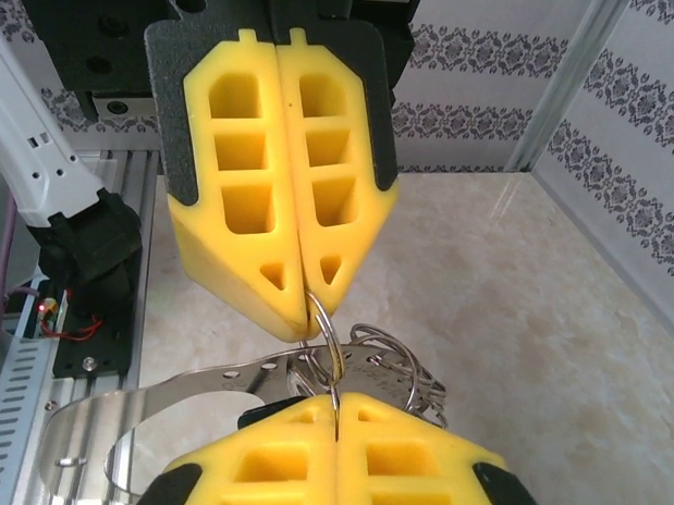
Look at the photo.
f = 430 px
Prompt: Estimate the camera's range to the spot at pixel <616, 332>.
Response: 59.5cm.

Prompt: does the spot at pixel <285, 436> sit further than 4.4cm away from the lens
Response: Yep.

Prompt: Estimate how far from the lens the spot at pixel <160, 251> is.
Response: 56.8cm.

Prompt: For the log: distance between the spot at pixel <457, 143> and the spot at pixel <246, 221>?
Response: 83.5cm.

Prompt: Is the spot at pixel <13, 268> less than 87cm away from where the picture was taken?
Response: Yep.

